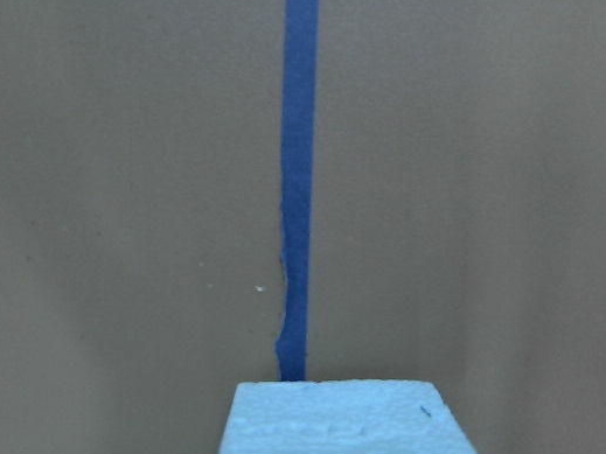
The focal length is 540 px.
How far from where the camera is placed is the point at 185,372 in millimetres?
172

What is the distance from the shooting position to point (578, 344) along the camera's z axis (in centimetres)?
17.8

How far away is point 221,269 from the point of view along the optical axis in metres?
0.169

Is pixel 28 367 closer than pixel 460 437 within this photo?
No

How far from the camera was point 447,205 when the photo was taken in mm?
171

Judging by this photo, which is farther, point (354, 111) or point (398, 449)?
point (354, 111)

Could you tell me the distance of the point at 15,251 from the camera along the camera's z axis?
165 mm

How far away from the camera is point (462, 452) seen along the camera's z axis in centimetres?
12.1

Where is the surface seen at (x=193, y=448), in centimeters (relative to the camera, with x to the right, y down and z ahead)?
(-3.5, 7.1, 17.5)

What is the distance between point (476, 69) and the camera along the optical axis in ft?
0.548

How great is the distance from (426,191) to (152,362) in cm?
10.2

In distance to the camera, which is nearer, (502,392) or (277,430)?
(277,430)

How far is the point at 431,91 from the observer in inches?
6.57

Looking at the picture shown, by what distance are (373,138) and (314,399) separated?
0.079 metres

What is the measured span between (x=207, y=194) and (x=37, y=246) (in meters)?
0.055

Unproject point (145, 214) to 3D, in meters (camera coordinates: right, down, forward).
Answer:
(-0.049, -0.004, 0.166)

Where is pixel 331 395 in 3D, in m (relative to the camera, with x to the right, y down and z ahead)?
(0.008, 0.046, 0.150)

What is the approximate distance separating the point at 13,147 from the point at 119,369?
7.6cm

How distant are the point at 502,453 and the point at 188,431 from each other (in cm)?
10.2

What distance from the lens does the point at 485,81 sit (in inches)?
6.60

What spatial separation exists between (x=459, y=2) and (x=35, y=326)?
0.166m
